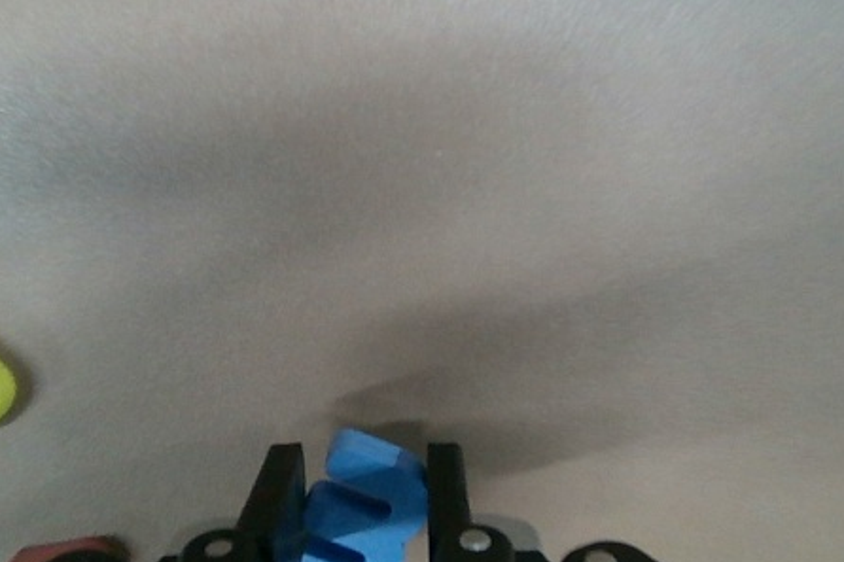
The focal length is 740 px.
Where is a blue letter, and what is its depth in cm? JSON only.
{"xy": [356, 523], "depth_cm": 15.0}
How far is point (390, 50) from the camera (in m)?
0.152
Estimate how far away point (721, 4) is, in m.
0.149
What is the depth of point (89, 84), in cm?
15.4
